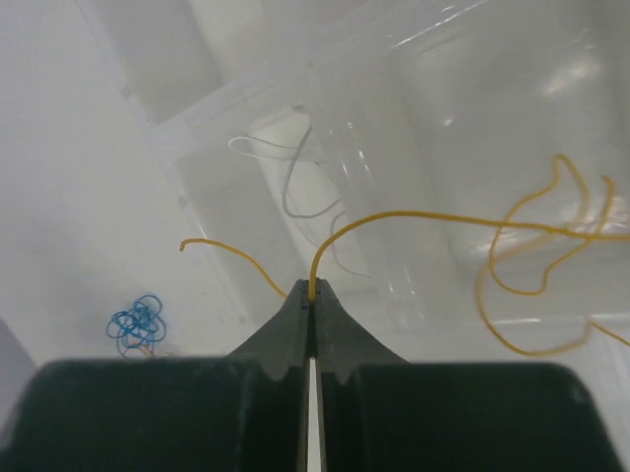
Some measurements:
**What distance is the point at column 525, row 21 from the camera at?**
I'd estimate 18.3 centimeters.

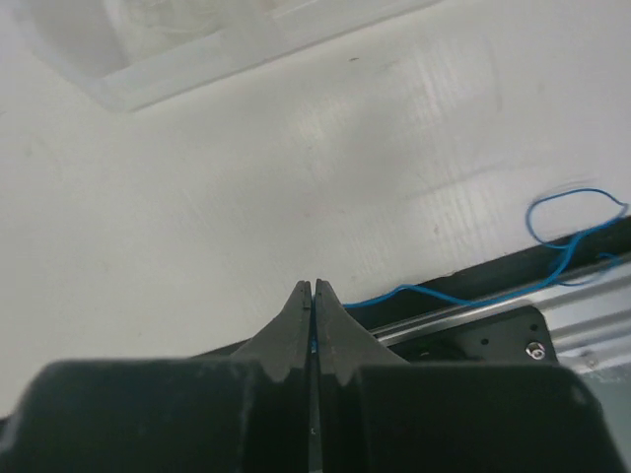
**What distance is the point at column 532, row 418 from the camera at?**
I'd estimate 3.0 centimeters.

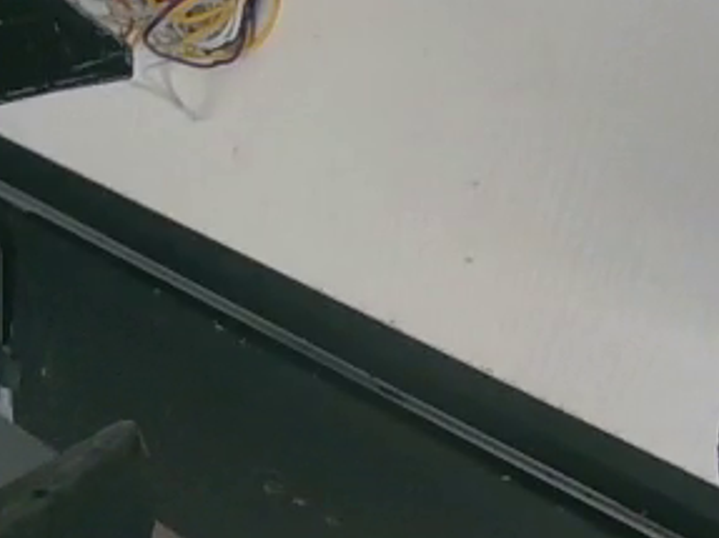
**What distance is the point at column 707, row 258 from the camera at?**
I'd estimate 31.9 centimeters.

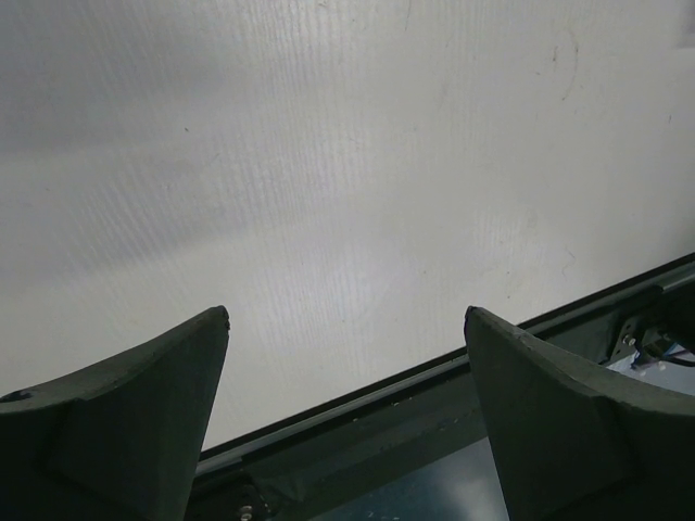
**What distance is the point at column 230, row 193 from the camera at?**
I'd estimate 22.5 centimeters.

